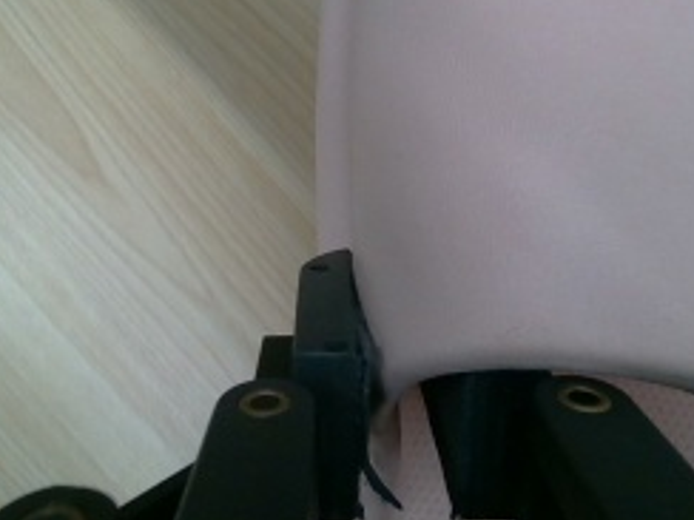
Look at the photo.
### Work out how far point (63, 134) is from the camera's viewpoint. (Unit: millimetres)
Approximately 183 millimetres.

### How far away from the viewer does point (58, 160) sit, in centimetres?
I'd estimate 18.3 centimetres.

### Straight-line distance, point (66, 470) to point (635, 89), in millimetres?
175 millimetres or so.

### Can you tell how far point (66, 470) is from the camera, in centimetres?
Its depth is about 17.8 centimetres.

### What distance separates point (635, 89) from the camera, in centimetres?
The camera is 8.7 centimetres from point (635, 89).

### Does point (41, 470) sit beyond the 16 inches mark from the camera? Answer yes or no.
No.

